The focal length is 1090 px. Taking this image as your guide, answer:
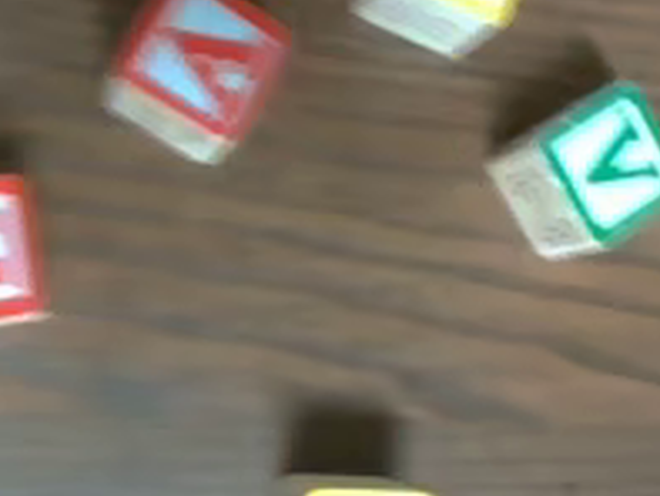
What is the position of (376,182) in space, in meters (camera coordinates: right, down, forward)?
(0.011, -0.016, 0.282)

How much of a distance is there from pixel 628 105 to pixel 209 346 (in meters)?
0.114

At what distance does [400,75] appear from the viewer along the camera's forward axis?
28.6 cm

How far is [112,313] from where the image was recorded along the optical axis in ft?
0.857

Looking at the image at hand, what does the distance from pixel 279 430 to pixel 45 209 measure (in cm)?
7.9

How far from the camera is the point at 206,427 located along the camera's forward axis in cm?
26.4

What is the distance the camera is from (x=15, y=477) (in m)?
0.251

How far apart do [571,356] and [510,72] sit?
76 millimetres

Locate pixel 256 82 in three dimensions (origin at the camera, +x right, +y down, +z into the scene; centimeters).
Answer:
(-1.7, -3.6, 24.5)

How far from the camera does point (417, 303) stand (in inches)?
11.07

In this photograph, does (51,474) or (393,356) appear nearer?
(51,474)

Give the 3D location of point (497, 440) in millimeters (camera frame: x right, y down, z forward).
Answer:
(43, 50, 283)

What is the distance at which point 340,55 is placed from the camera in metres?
0.282

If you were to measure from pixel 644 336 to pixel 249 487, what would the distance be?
0.373 ft

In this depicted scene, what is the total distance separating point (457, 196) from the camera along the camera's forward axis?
28.7 cm

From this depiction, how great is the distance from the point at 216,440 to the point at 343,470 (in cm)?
3.4

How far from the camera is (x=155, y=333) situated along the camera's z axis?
0.263m

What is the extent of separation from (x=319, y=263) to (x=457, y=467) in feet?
0.209

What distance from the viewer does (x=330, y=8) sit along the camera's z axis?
0.928 ft
